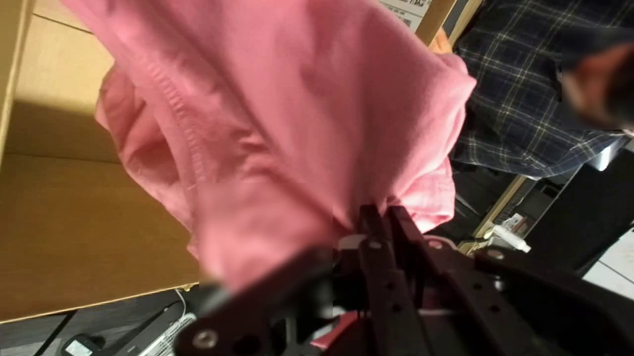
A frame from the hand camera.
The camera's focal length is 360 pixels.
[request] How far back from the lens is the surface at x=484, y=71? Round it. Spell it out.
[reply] ninety-one centimetres
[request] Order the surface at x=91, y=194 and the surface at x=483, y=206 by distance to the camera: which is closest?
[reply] the surface at x=91, y=194
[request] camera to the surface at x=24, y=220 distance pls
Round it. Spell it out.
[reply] thirty-eight centimetres
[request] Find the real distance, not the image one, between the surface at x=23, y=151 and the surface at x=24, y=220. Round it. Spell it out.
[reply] twelve centimetres
